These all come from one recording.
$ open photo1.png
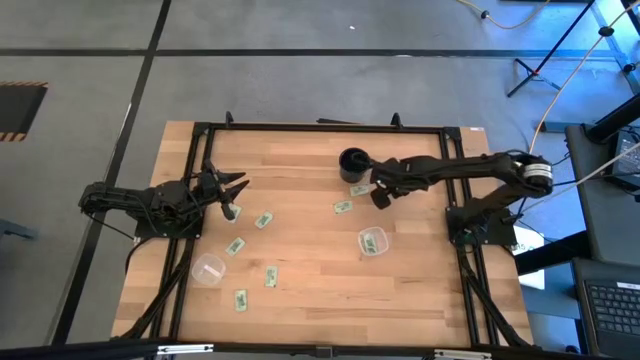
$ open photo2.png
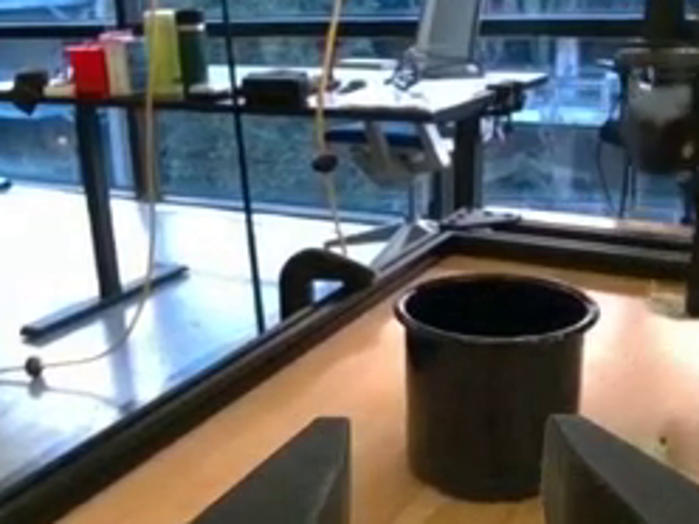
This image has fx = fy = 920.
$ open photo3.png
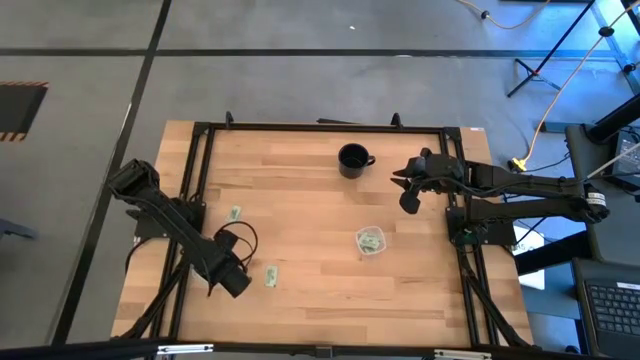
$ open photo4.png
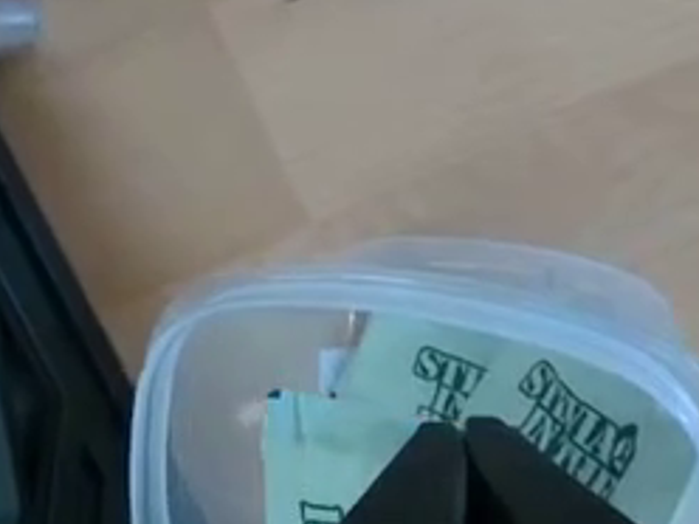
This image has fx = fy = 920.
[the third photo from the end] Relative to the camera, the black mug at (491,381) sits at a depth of 0.43 metres.
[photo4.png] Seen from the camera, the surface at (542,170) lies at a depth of 0.17 metres.
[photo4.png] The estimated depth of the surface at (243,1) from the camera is 0.17 metres.
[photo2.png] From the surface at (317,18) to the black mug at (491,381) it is 3.13 metres.
